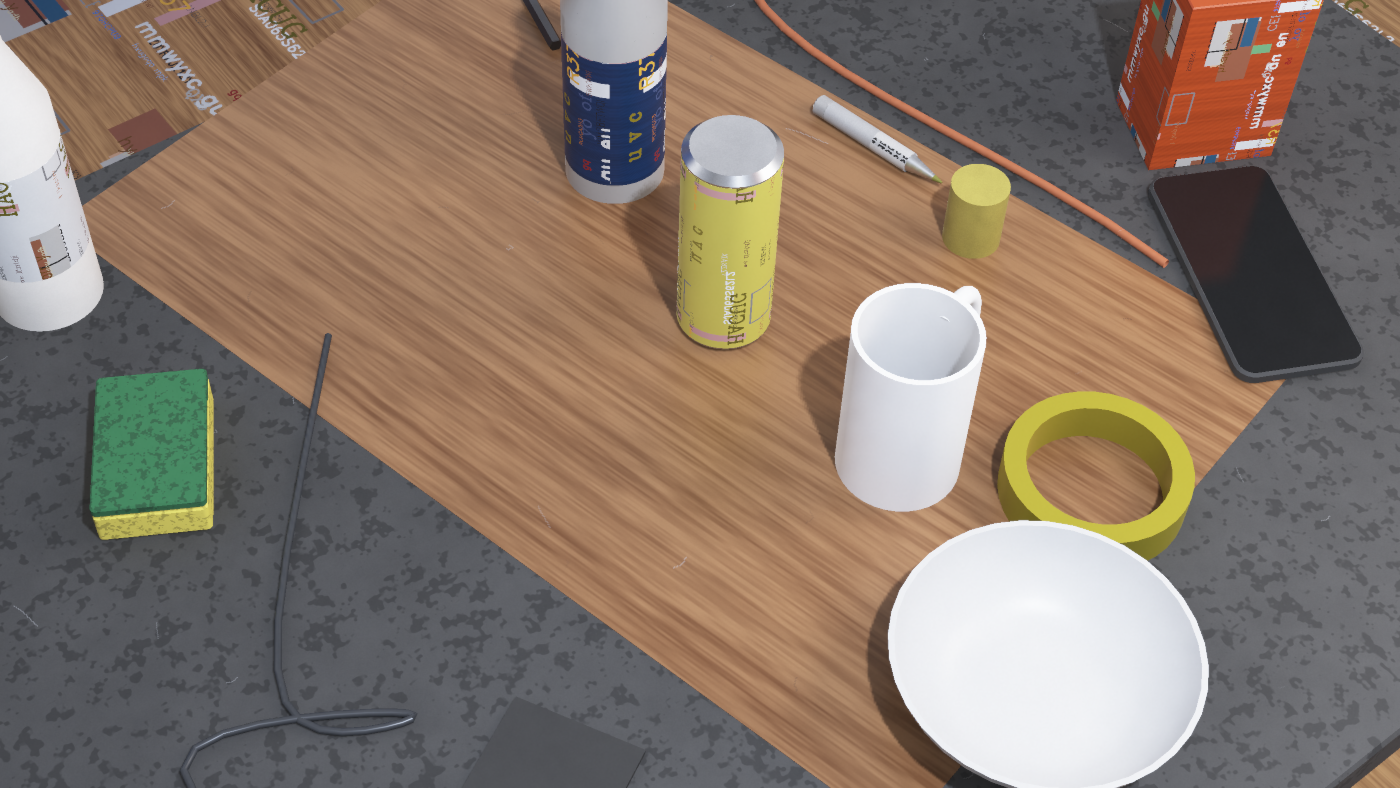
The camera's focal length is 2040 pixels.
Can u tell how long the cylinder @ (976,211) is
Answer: approximately 5 cm
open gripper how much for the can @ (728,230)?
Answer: approximately 5 cm
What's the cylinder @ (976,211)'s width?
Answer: approximately 3 cm
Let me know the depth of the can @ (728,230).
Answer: approximately 105 cm
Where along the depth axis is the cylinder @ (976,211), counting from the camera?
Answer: approximately 115 cm
